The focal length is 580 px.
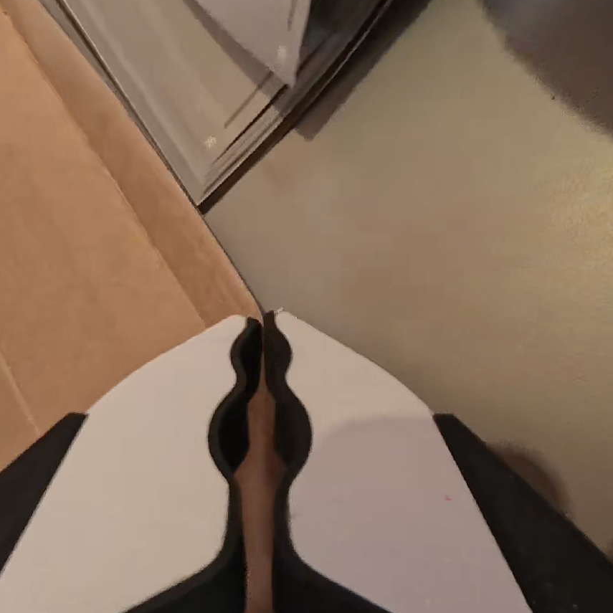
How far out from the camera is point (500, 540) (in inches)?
2.87

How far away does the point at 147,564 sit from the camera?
0.066 meters

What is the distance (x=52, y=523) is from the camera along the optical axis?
0.070 metres

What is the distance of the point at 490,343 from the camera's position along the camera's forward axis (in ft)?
0.453

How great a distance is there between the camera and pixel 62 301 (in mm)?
181

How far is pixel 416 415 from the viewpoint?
95mm

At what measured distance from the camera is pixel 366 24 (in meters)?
0.147

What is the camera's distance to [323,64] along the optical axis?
15.3cm

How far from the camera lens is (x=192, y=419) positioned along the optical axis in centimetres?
9.1
